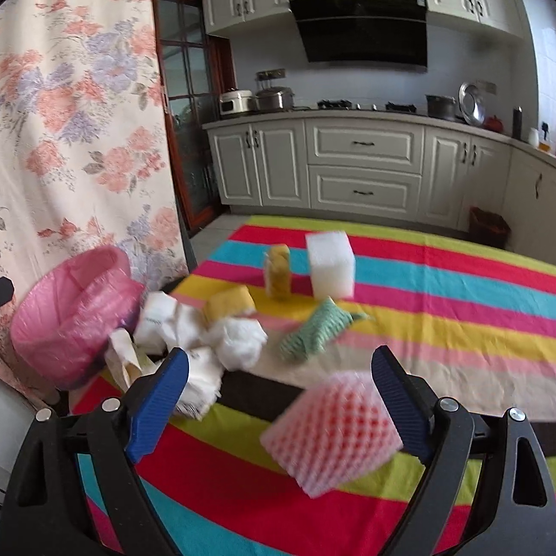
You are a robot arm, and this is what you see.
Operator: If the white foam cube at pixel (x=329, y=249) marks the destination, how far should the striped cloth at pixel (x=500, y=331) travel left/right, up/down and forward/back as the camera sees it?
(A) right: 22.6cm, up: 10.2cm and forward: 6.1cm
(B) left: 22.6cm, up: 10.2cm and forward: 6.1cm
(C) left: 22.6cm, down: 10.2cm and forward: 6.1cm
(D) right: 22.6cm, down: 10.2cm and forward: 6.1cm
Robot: (B)
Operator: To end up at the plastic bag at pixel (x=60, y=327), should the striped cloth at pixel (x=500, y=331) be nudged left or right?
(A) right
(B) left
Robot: (B)
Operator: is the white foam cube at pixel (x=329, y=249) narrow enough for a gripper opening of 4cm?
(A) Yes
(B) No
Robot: (B)
